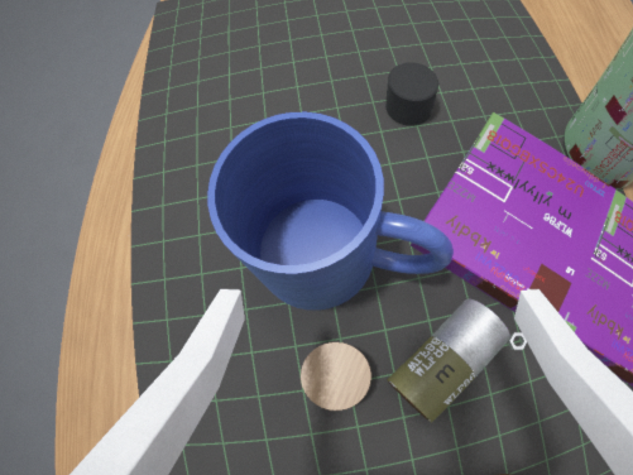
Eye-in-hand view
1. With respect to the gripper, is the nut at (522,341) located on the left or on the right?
Right
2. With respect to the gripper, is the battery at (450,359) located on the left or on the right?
Right
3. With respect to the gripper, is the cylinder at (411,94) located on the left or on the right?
Right
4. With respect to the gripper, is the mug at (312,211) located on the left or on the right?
Left
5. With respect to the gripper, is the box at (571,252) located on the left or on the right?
Right
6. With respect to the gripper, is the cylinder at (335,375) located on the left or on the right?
Left
